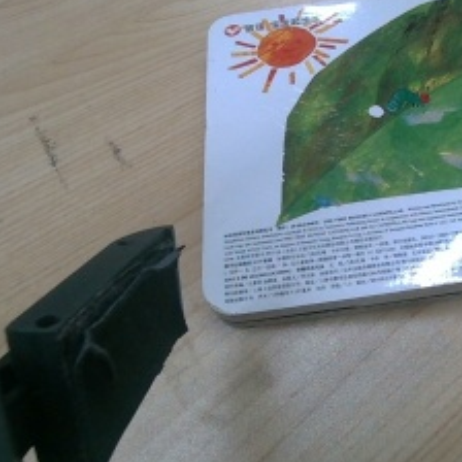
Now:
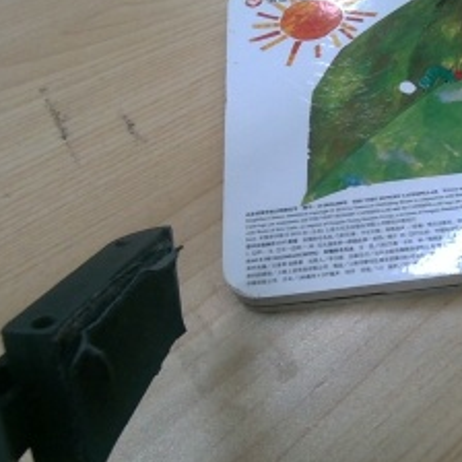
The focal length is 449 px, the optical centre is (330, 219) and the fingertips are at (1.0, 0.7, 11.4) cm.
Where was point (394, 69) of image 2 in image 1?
[364, 93]
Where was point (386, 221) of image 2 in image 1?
[355, 240]
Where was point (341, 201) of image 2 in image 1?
[313, 221]
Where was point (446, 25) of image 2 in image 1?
[413, 51]
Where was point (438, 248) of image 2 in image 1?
[402, 264]
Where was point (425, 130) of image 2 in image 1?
[393, 152]
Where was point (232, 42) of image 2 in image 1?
[211, 70]
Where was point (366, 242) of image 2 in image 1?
[335, 260]
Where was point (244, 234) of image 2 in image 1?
[222, 254]
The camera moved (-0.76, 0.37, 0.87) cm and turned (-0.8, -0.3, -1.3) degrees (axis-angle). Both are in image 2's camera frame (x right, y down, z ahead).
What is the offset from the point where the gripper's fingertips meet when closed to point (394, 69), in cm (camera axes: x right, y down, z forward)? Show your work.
In image 1: (364, 93)
Lens distortion: small
Without the rotation = (364, 93) rotated by (0.8, 0.3, 1.3) degrees = (369, 87)
Shift in x = 369 - 394 = -25 px
Pixels from centre = 369 - 330 = 39 px
Depth = (focal length * move right - pixels from centre * move ahead) / shift = (449 * (-0.76) - 39 * 0.87) / (-25) = (-341.24 - 33.93) / (-25) = -375.17 / (-25) = 15.0 cm
Right of the camera = (x - centre x) * depth / focal length = (394 - 330) * 15.0 / 449 = 2.1 cm
Down from the camera = (y - centre y) * depth / focal length = (69 - 219) * 15.0 / 449 = -5.0 cm
Offset = (right, down, depth) - fingertips = (2.1, -5.0, 15.0) - (1.0, 0.7, 11.4) = (1.1, -5.7, 3.6) cm
Is that point where the fingertips would close? no
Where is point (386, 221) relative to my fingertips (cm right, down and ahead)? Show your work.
In image 1: (355, 240)
Lens distortion: small
Without the rotation = (355, 240) rotated by (0.8, 0.3, 1.3) degrees = (357, 234)
Shift in x = 357 - 386 = -29 px
Pixels from centre = 357 - 330 = 27 px
Depth = (focal length * move right - pixels from centre * move ahead) / shift = (449 * (-0.76) - 27 * 0.87) / (-29) = (-341.24 - 23.49) / (-29) = -364.73 / (-29) = 12.6 cm
Right of the camera = (x - centre x) * depth / focal length = (386 - 330) * 12.6 / 449 = 1.6 cm
Down from the camera = (y - centre y) * depth / focal length = (221 - 219) * 12.6 / 449 = 0.1 cm
Offset = (right, down, depth) - fingertips = (1.6, 0.1, 12.6) - (1.0, 0.7, 11.4) = (0.6, -0.6, 1.2) cm
Is that point where the fingertips would close? maybe
